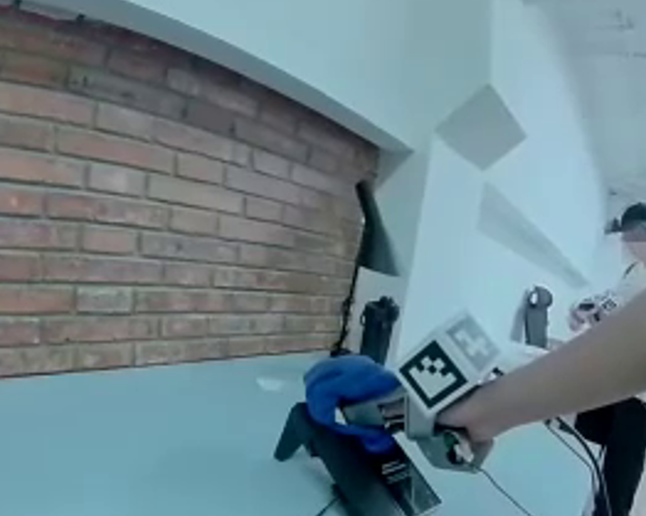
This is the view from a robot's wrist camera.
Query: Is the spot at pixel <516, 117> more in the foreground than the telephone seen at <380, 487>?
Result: No
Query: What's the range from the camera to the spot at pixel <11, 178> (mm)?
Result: 563 mm
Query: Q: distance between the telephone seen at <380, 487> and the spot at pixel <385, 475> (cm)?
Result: 2 cm
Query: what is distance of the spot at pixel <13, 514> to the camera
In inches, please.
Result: 10 in
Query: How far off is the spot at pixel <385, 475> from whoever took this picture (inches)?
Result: 15 in
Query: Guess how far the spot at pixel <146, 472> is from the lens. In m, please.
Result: 0.37 m
